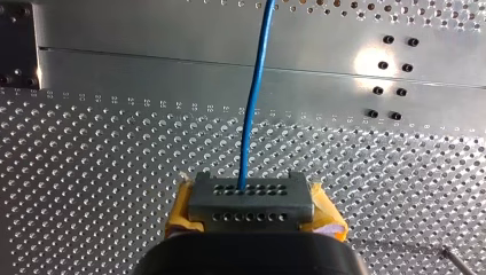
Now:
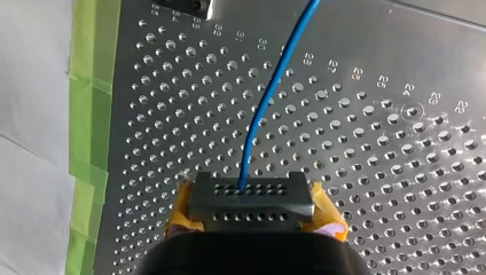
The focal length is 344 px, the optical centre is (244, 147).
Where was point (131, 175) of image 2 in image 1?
[13, 216]
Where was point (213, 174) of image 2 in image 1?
[77, 195]
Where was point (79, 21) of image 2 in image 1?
out of view
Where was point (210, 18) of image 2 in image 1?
[42, 88]
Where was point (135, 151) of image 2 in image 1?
[12, 196]
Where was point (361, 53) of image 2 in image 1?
[144, 90]
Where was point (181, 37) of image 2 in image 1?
[25, 104]
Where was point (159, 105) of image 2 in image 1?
[22, 156]
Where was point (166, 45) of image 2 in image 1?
[16, 112]
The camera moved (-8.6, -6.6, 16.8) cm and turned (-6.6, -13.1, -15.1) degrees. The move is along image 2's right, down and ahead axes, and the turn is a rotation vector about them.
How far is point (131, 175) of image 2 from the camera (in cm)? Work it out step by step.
Same point in image 1: (13, 216)
Lens distortion: small
With the camera's turn undone = (13, 216) rotated by (6.6, 13.1, 15.1) degrees = (110, 125)
Shift in y = 125 - 175 = -50 px
Pixels from centre = 125 - 147 = -22 px
Depth = (focal length * move down - pixels from centre * move ahead) / shift = (344 * (-6.6) - (-22) * 16.8) / (-50) = (-2270.4 - (-369.6)) / (-50) = -1900.8 / (-50) = 38.0 cm
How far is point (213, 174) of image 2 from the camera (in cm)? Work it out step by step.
Same point in image 1: (77, 195)
Lens distortion: small
With the camera's turn undone = (77, 195) rotated by (6.6, 13.1, 15.1) degrees = (164, 122)
Shift in y = 122 - 174 = -52 px
Pixels from centre = 122 - 147 = -25 px
Depth = (focal length * move down - pixels from centre * move ahead) / shift = (344 * (-6.6) - (-25) * 16.8) / (-52) = (-2270.4 - (-420)) / (-52) = -1850.4 / (-52) = 35.6 cm
